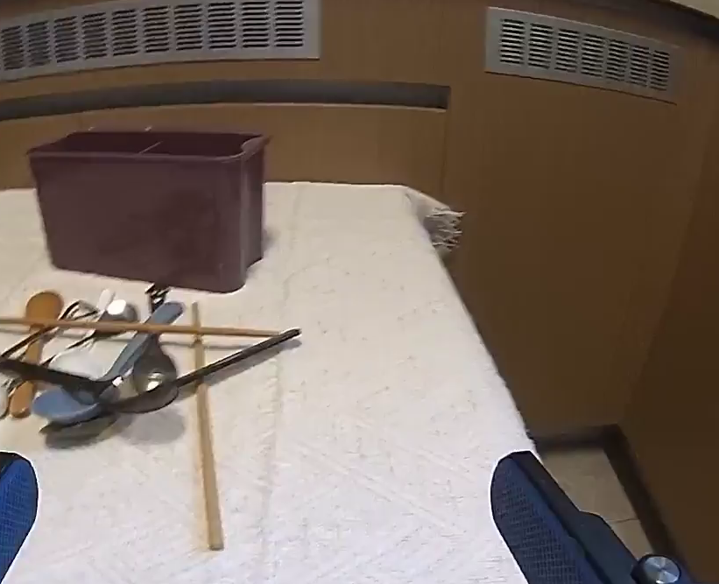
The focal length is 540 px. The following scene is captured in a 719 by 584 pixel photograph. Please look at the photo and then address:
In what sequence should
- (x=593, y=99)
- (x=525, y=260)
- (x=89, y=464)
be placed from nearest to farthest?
(x=89, y=464) < (x=593, y=99) < (x=525, y=260)

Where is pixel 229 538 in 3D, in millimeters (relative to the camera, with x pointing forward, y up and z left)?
(210, -106, 53)

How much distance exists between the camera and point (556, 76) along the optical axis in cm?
59.8

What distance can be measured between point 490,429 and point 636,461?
0.744 meters

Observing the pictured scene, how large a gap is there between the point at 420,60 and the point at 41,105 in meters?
0.461

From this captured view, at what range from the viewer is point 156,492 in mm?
226

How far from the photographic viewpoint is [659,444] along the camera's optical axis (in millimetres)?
784

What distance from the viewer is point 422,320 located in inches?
14.94

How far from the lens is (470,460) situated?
0.866 ft

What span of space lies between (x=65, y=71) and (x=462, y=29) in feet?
1.540

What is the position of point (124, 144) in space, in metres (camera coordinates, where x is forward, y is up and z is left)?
(0.418, 0.128, 0.197)

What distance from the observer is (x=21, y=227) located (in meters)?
0.477

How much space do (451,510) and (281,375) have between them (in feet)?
0.429

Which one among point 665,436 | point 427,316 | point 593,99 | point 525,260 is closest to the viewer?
point 427,316

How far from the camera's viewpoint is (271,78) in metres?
0.572

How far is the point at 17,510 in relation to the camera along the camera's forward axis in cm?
8.8

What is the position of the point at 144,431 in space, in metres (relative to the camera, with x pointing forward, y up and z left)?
(0.261, -0.074, 0.112)

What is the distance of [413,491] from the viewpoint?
244 mm

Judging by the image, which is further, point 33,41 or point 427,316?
point 33,41

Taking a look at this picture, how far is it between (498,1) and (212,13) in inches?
12.94

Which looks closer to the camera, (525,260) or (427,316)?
(427,316)

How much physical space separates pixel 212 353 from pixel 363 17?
422 millimetres

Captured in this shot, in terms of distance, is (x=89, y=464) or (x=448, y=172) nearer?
(x=89, y=464)
